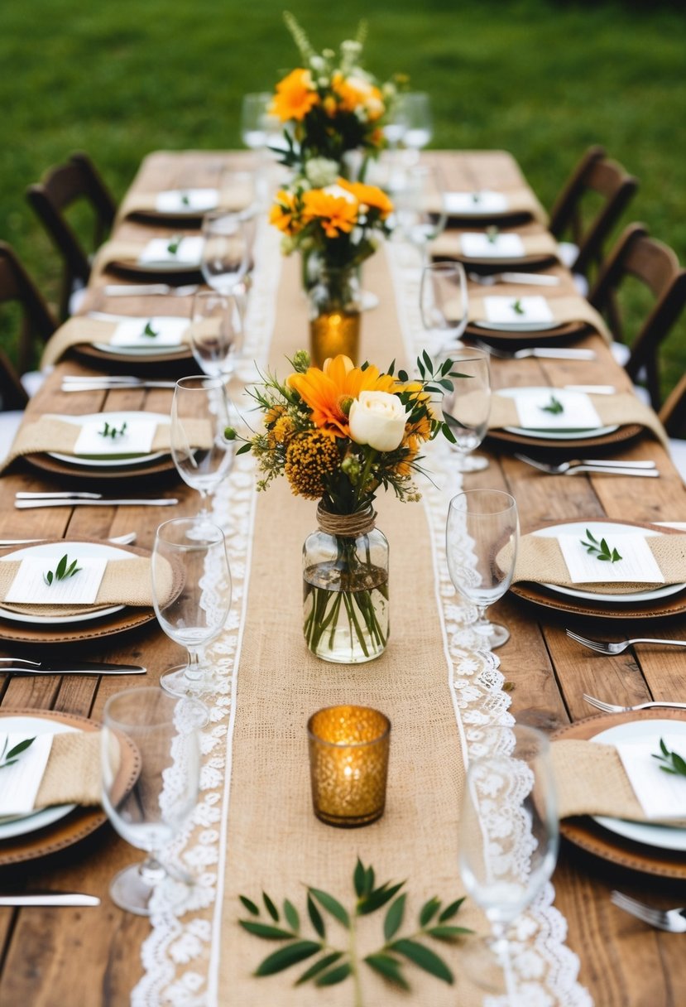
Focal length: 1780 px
proximity winner the glass mason jar vase at (345, 588) vs the wine glass at (506, 843) = The wine glass.
the wine glass at (506, 843) long side = 0.2 meters.
max-extent winner the glass mason jar vase at (345, 588) vs the gold votive candle holder at (348, 764) = The glass mason jar vase.
3D distance between the glass mason jar vase at (345, 588) and the gold votive candle holder at (348, 764) = 0.2 meters.
